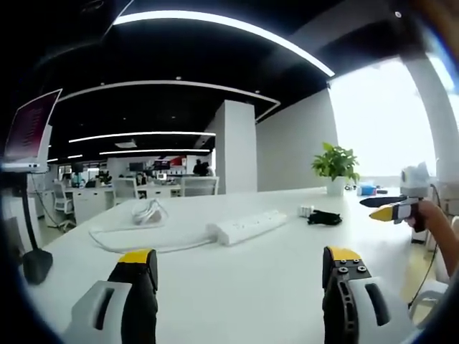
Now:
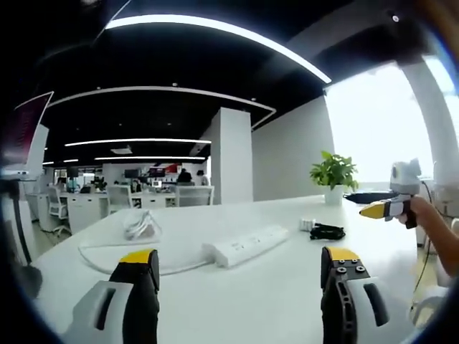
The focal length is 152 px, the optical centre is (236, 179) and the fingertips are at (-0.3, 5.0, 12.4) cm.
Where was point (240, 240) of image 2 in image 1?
[241, 221]
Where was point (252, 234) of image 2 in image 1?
[252, 217]
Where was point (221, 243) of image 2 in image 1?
[223, 222]
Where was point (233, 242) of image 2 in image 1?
[234, 223]
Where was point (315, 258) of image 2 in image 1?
[312, 243]
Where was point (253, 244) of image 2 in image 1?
[253, 224]
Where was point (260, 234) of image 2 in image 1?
[260, 217]
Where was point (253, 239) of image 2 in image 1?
[253, 221]
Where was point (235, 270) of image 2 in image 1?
[236, 248]
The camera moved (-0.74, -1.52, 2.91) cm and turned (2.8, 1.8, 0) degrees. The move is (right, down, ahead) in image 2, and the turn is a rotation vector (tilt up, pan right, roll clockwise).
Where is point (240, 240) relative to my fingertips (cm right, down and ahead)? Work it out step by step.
Same point in image 1: (241, 221)
Lens distortion: too large to triangulate
Depth by eye ≈ 29.9 cm
Right of the camera ≈ 0.9 cm
Down from the camera ≈ 12.7 cm
From the fingertips = (right, down, depth) - fingertips = (0.9, 12.7, 29.9) - (-0.3, 5.0, 12.4) = (1.2, 7.7, 17.5) cm
Between the fingers? no
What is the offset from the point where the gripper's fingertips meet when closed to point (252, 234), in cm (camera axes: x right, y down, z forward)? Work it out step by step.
Same point in image 1: (252, 217)
Lens distortion: small
Without the rotation = (252, 217) rotated by (-2.8, -1.8, 0) degrees = (247, 225)
Shift in y = 225 - 234 = -9 px, too small to triangulate
Depth by eye ≈ 33.2 cm
Right of the camera ≈ 3.6 cm
Down from the camera ≈ 12.7 cm
From the fingertips = (right, down, depth) - fingertips = (3.6, 12.7, 33.2) - (-0.3, 5.0, 12.4) = (3.9, 7.7, 20.8) cm
Between the fingers? no
